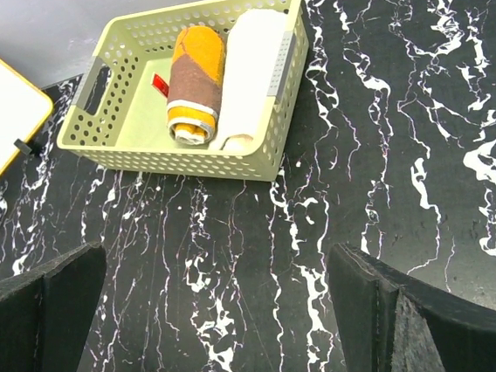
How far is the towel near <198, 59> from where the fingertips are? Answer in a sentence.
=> Distance is 36.9 cm.
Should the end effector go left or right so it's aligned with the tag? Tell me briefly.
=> Left.
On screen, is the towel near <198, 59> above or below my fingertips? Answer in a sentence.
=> The towel near <198, 59> appears above the fingertips in the picture.
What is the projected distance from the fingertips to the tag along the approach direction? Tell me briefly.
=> Approximately 33.3 cm.
